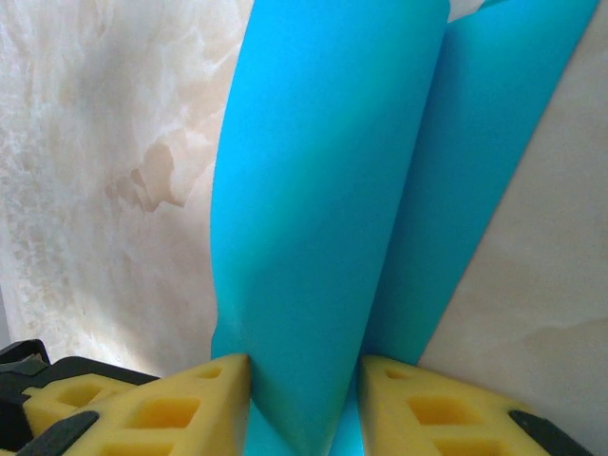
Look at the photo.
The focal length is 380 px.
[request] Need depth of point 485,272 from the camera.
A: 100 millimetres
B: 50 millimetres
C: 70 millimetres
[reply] C: 70 millimetres
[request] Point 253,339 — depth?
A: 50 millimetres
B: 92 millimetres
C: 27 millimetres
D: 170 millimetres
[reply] B: 92 millimetres
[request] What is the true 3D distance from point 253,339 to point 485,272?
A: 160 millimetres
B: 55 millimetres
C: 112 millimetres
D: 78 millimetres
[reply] B: 55 millimetres
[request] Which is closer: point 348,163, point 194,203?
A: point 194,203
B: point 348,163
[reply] B: point 348,163
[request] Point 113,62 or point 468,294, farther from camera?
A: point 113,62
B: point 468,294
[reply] A: point 113,62
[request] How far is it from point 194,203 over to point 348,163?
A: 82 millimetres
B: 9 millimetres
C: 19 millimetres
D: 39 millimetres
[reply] A: 82 millimetres
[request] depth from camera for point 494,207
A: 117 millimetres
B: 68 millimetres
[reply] B: 68 millimetres
